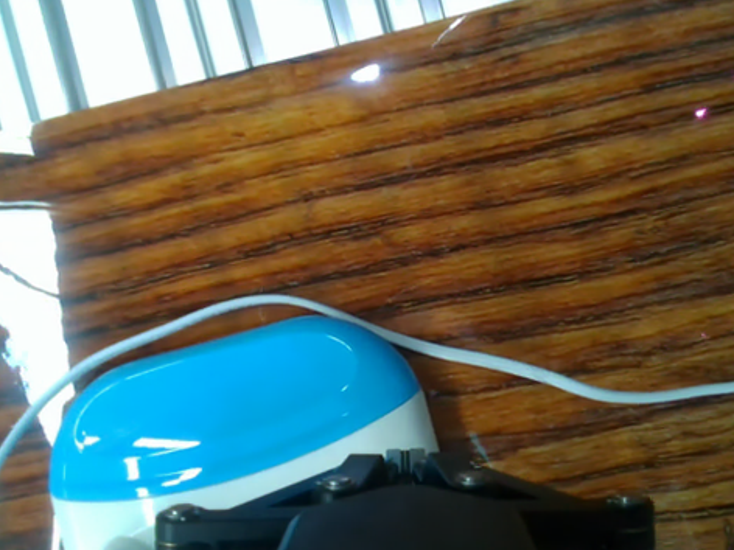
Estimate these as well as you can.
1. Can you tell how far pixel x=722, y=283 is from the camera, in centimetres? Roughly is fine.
About 28 cm.
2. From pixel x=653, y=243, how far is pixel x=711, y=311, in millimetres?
Around 37 mm.
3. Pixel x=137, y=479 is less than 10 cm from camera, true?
no
